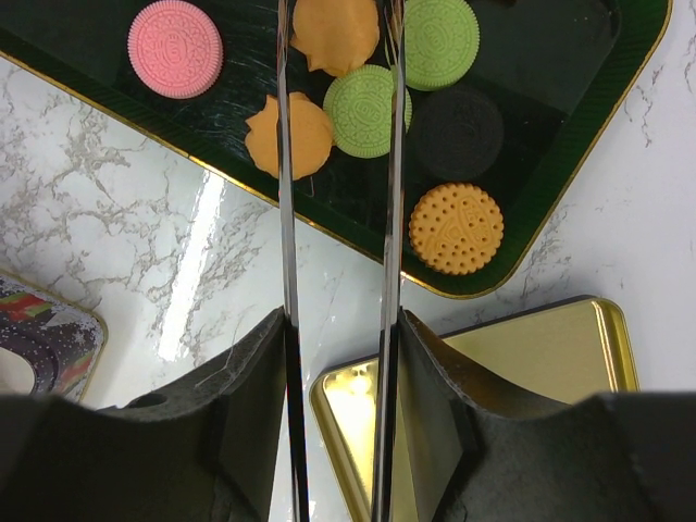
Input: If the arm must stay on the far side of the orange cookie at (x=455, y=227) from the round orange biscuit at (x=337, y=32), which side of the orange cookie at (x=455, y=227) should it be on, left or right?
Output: Right
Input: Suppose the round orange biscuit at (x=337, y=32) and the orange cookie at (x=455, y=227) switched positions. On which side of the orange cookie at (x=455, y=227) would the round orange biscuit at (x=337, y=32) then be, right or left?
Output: Right
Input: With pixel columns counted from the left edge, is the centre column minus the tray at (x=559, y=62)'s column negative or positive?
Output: Negative
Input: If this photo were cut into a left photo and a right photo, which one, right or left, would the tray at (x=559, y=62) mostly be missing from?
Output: Left
